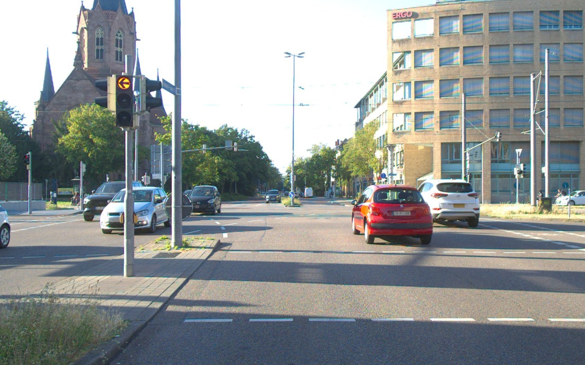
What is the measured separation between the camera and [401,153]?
7715cm

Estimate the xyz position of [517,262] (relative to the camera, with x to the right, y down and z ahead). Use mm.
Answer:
(4449, 1519, 10744)

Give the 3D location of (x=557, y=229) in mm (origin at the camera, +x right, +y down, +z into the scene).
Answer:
(8907, 1505, 18249)

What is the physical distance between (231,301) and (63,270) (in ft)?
14.3

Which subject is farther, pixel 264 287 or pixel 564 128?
pixel 564 128

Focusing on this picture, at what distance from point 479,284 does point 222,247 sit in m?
6.83

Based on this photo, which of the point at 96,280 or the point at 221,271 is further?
the point at 221,271

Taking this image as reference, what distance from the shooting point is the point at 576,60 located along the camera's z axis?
2431 inches

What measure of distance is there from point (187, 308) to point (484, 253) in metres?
7.59

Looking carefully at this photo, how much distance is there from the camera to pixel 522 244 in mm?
13804

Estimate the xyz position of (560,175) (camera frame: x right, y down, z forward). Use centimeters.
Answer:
(3058, -80, 6210)

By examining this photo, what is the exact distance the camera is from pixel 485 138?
205ft

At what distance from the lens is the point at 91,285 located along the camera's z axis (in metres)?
8.52

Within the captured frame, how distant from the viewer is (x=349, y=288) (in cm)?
806

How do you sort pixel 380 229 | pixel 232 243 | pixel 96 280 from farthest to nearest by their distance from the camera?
pixel 232 243
pixel 380 229
pixel 96 280

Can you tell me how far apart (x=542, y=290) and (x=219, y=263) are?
5721 millimetres

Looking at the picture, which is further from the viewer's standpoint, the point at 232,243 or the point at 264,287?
the point at 232,243

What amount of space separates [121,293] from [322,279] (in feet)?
10.3

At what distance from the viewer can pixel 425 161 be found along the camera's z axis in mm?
75485

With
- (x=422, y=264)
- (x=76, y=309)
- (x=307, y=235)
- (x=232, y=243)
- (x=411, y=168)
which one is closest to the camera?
(x=76, y=309)

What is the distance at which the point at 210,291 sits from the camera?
7.85m

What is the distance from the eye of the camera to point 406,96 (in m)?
65.6

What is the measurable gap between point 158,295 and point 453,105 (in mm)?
60334
